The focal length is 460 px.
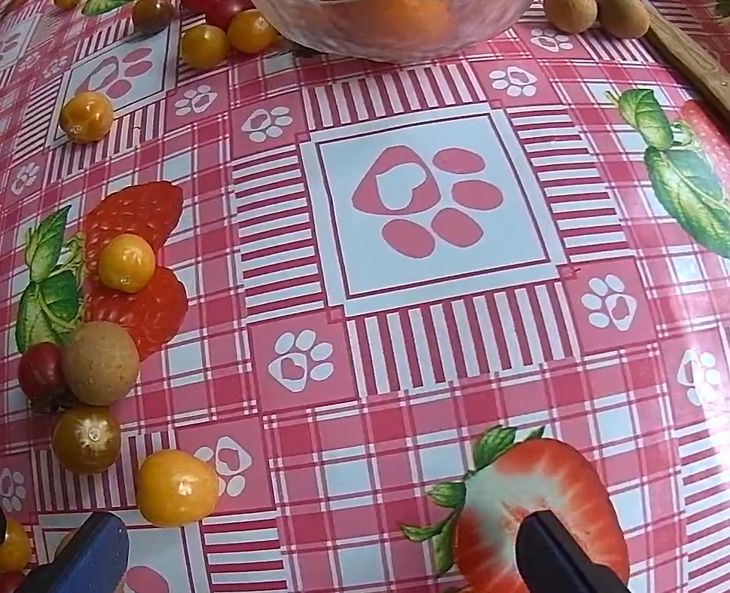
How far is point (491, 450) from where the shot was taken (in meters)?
0.120

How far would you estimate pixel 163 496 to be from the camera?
10.6cm

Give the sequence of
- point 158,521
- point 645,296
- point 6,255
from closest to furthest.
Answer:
point 158,521
point 645,296
point 6,255

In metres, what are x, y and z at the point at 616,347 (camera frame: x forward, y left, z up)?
(0.126, -0.077, -0.012)

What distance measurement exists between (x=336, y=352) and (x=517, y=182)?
8.3cm

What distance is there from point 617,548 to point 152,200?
19.8 centimetres

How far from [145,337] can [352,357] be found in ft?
0.233

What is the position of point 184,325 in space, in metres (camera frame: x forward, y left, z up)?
(0.143, 0.058, -0.008)

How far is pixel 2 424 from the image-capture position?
13.9cm

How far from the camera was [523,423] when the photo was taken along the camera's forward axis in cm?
12.2

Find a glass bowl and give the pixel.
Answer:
(392,17)

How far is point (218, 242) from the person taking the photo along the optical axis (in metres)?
0.151

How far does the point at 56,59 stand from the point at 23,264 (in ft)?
0.506

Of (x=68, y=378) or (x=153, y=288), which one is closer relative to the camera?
(x=68, y=378)

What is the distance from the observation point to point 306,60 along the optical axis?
17.8cm

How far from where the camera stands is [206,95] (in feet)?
0.585

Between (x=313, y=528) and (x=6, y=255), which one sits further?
(x=6, y=255)

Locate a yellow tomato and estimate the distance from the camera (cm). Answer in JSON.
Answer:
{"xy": [175, 486], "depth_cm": 10.7}

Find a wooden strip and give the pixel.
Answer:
(709, 89)

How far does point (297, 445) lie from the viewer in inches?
4.97
